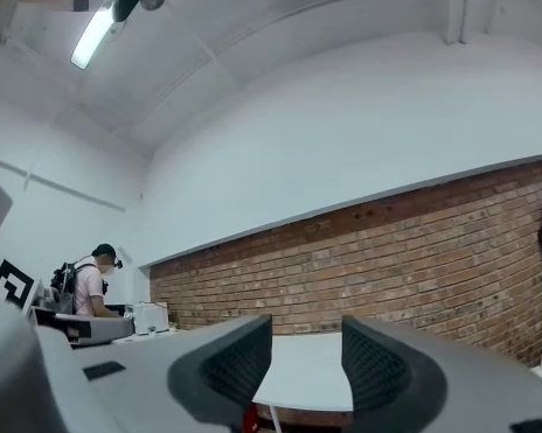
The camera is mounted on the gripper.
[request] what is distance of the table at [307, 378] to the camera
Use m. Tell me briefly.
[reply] Its depth is about 0.406 m.
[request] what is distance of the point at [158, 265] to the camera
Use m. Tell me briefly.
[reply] Its depth is about 1.850 m.
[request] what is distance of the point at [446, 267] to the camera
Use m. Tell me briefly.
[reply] Its depth is about 0.582 m.
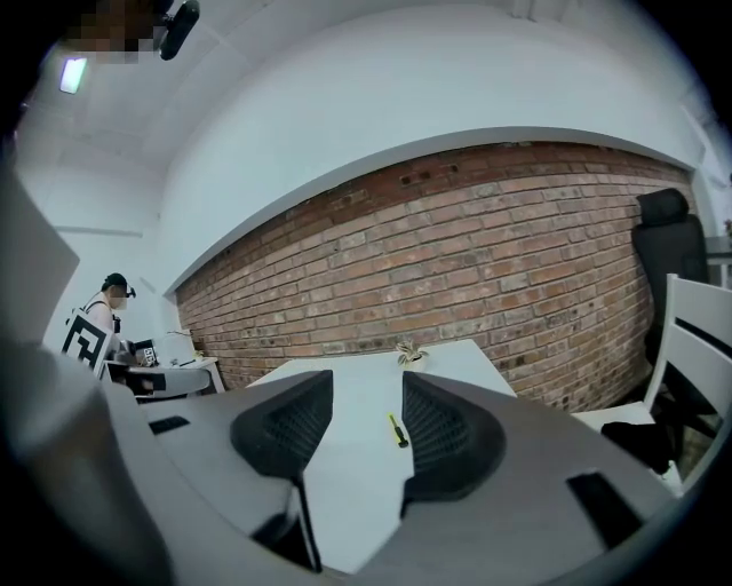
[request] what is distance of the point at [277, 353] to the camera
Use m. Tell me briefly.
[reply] Its depth is about 0.798 m.
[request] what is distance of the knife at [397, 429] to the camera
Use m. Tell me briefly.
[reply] Its depth is about 0.239 m.
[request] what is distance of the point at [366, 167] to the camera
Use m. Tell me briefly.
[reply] Its depth is about 0.538 m.
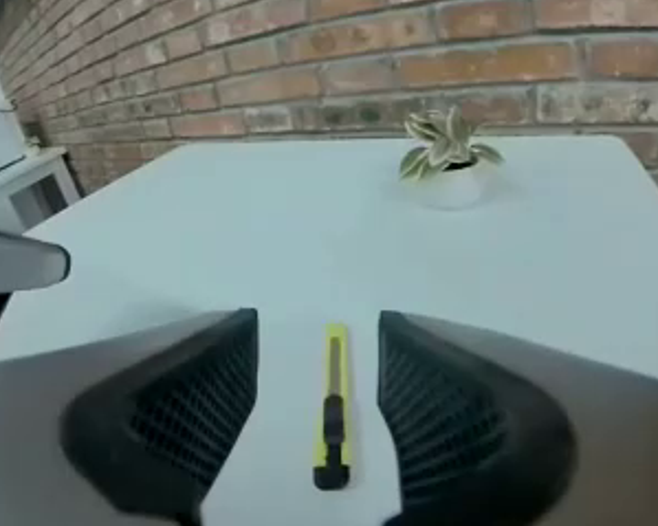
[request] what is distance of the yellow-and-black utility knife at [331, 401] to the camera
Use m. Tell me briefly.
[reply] Its depth is about 0.173 m.
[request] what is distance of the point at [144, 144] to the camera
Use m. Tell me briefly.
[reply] Its depth is about 0.757 m.
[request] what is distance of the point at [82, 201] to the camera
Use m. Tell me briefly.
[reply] Its depth is about 0.497 m.
